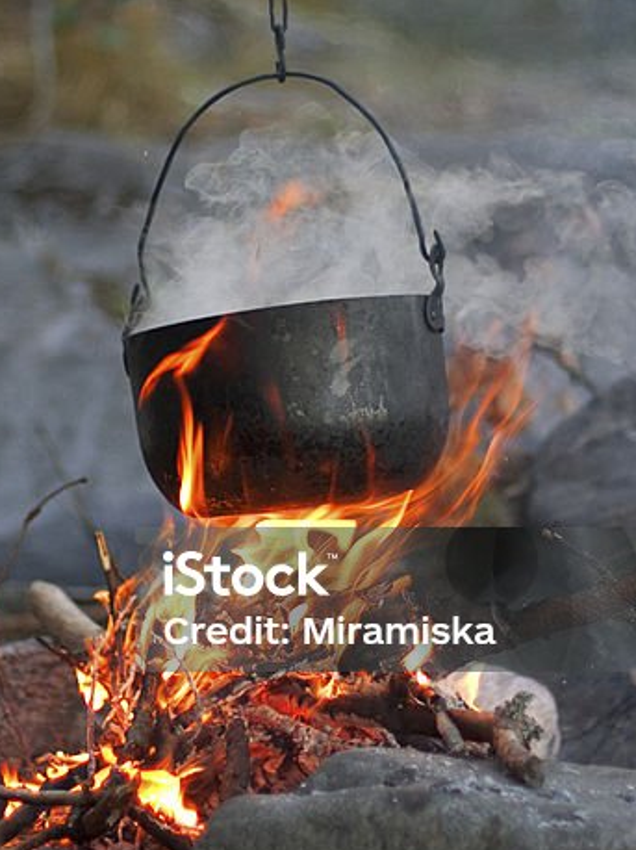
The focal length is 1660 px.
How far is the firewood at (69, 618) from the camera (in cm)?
356.1
